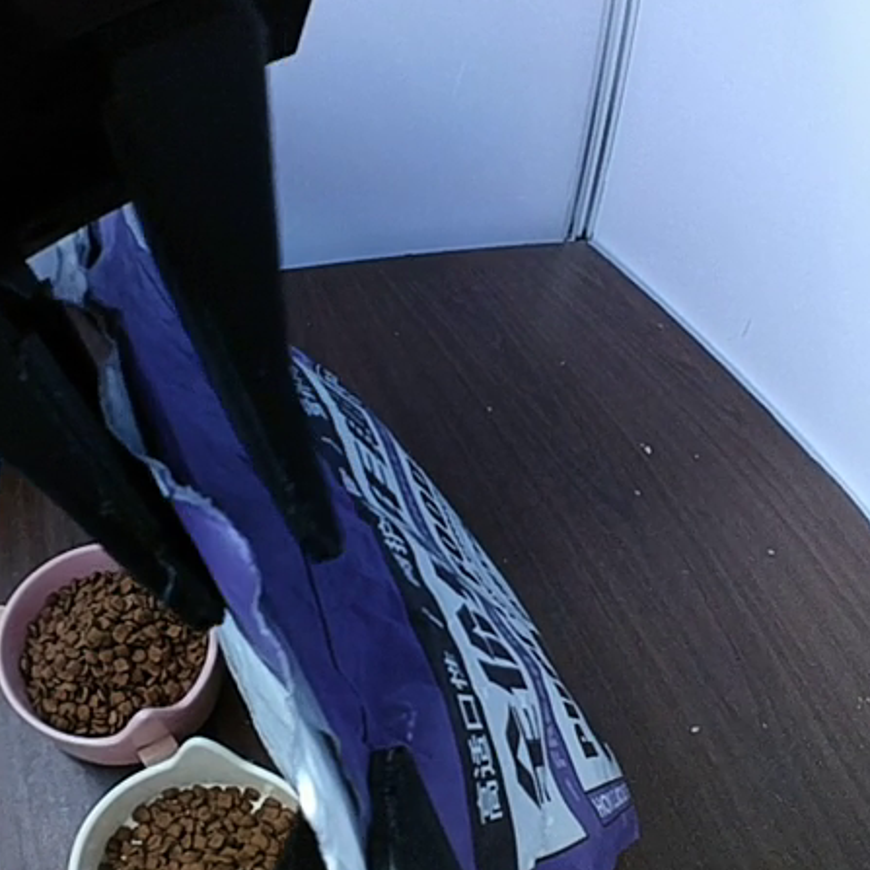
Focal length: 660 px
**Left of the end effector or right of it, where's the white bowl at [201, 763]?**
left

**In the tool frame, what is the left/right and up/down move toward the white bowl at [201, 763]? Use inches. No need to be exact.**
left by 3, down by 7

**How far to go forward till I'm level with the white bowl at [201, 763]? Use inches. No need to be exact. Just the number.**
5

